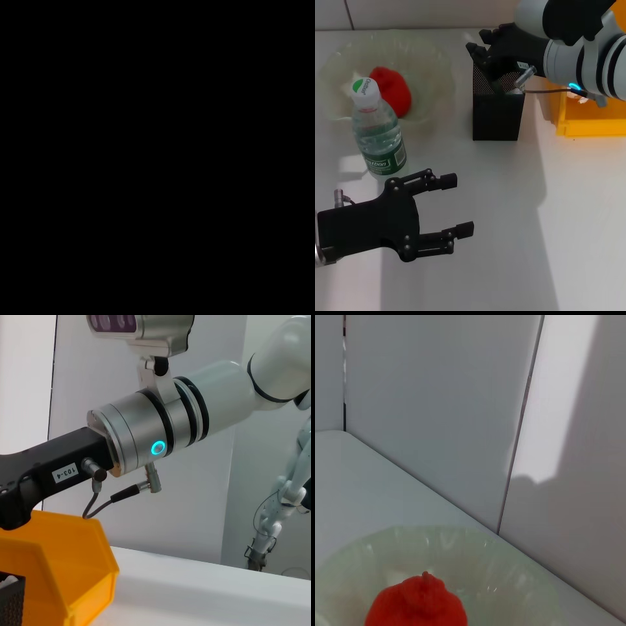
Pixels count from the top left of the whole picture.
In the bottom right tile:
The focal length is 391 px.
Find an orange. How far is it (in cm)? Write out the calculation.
Location: (416, 603)
Edge pixels: (374, 599), (459, 599)
Apparent size = 459 - 374 = 85 px
Physical size ≈ 7.0 cm
Distance = focal length · physical size / apparent size = 391 · 7.0 / 85 = 32.2 cm
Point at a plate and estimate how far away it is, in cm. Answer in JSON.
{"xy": [525, 586], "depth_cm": 37.8}
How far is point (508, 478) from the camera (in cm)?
49.4
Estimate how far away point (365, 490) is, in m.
0.57
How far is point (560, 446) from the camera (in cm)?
42.9
